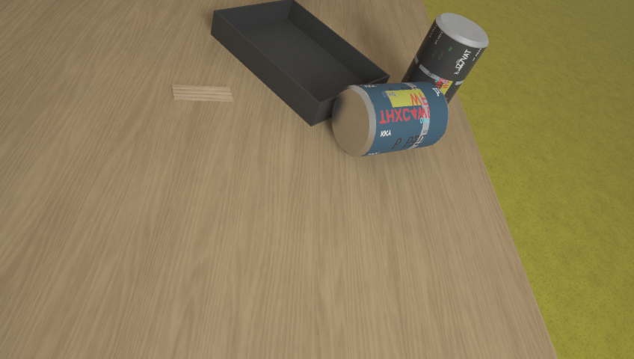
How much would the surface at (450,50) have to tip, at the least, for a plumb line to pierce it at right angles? 90°
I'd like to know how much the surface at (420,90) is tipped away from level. 1°
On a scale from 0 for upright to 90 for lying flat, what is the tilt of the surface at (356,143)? 0°
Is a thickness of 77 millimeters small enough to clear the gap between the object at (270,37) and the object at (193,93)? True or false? false
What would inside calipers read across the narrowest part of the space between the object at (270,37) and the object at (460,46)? 16 millimeters
